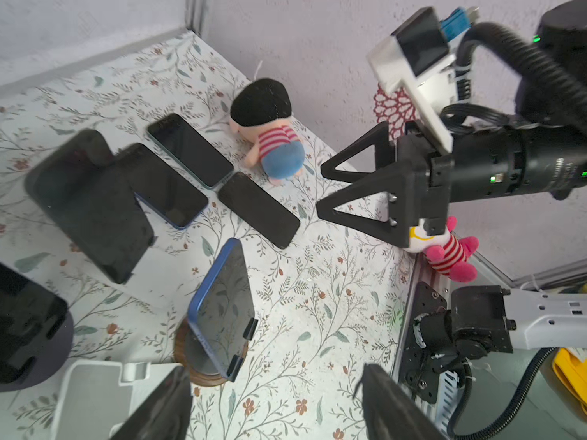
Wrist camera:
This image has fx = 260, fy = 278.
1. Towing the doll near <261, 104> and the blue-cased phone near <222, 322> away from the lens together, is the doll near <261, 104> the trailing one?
No
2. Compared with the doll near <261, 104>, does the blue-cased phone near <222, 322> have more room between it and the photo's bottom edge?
No
